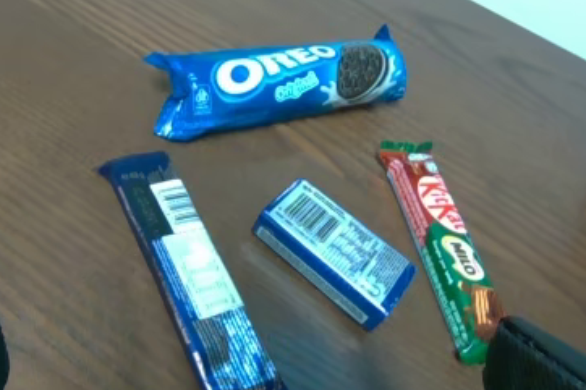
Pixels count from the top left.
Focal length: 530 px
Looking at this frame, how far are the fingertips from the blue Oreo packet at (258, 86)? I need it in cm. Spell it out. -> Twenty-two centimetres
